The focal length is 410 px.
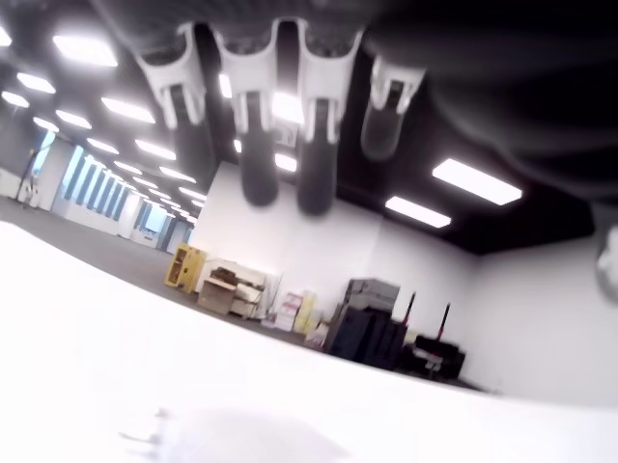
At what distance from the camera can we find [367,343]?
13.508 ft

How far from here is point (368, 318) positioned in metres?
4.205

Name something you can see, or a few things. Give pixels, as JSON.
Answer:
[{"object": "charger", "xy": [194, 445]}]
